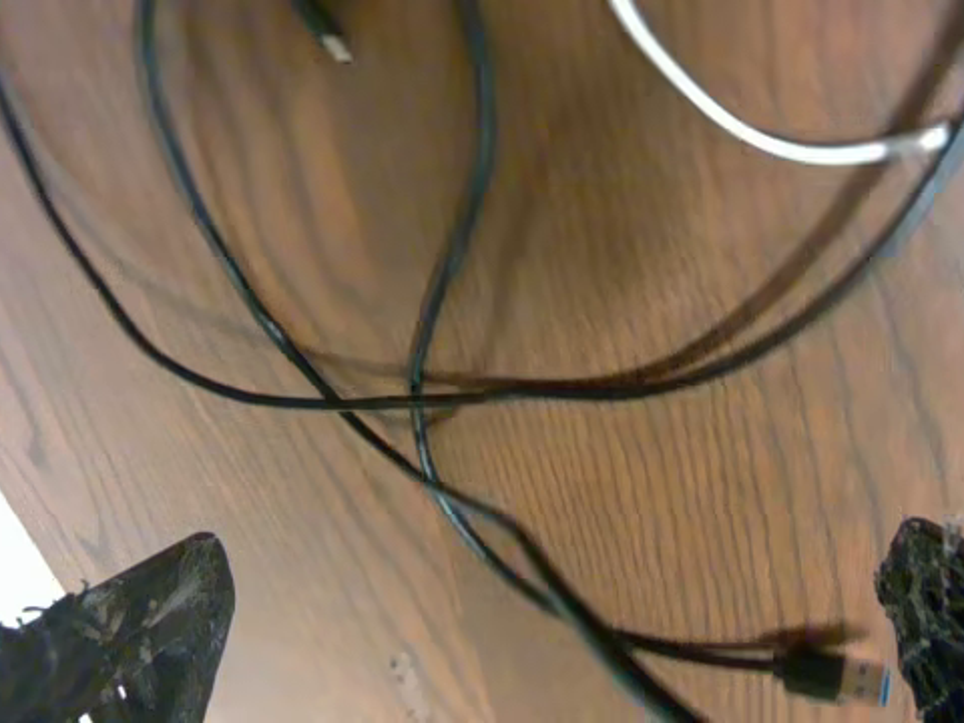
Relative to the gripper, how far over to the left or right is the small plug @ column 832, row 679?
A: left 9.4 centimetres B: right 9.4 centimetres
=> B: right 9.4 centimetres
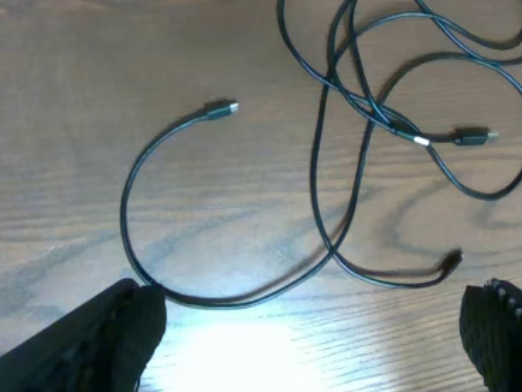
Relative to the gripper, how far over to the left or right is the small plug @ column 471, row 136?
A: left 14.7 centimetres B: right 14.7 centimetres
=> B: right 14.7 centimetres
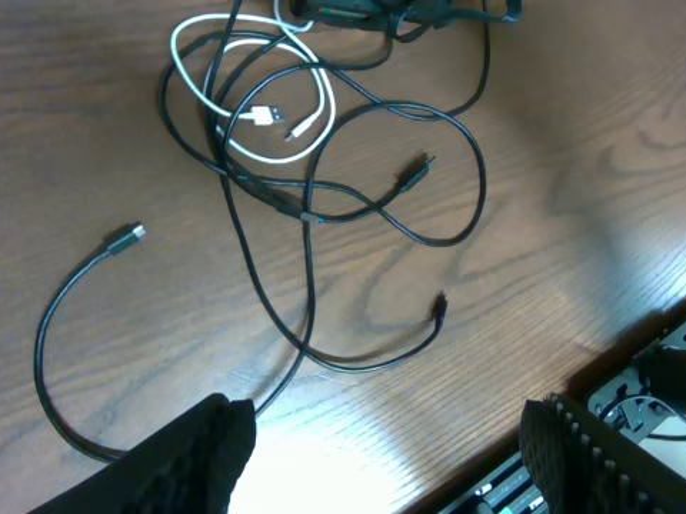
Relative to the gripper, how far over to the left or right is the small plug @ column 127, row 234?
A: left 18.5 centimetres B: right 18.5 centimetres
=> A: left 18.5 centimetres
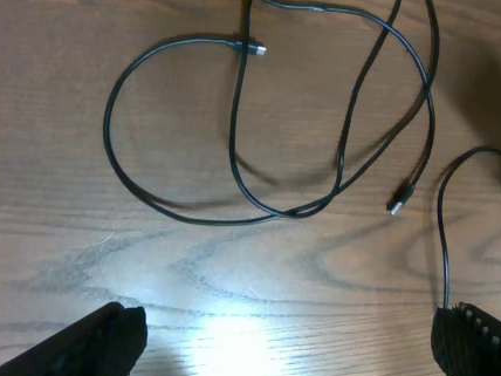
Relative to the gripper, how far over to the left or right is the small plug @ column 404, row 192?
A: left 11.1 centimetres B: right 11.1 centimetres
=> B: right 11.1 centimetres
